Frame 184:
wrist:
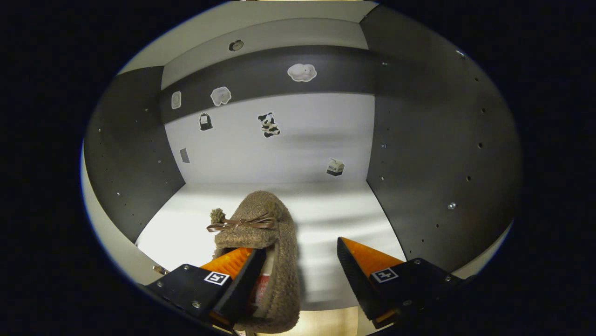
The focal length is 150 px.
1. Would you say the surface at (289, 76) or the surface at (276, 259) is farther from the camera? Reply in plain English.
The surface at (289, 76).
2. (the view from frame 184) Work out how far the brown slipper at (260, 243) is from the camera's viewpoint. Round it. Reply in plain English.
Roughly 11cm.
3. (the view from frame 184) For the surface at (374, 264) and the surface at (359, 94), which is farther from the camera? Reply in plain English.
The surface at (359, 94) sits farther back.
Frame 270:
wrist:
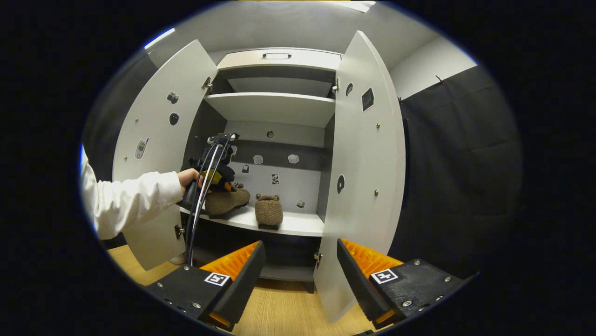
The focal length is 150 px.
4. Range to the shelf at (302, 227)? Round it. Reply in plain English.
Close to 42cm.
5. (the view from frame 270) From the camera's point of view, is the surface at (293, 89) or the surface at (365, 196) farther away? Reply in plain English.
The surface at (293, 89) sits farther back.
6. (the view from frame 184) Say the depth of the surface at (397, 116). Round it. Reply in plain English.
Estimated at 17cm.
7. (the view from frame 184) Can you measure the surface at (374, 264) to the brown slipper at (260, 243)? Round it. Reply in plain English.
10cm
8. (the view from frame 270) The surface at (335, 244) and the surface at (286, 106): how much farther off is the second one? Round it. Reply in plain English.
25cm.
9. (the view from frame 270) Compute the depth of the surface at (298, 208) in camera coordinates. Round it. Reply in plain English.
About 67cm from the camera.
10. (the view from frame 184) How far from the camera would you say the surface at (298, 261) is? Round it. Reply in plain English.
I'd say 16cm.
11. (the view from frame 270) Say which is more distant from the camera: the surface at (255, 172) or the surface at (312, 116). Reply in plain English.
The surface at (255, 172), it's more distant.
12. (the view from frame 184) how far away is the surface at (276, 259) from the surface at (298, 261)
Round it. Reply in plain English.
Roughly 8cm in a straight line.
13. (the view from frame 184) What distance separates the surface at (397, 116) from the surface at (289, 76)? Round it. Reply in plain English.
Estimated: 20cm.
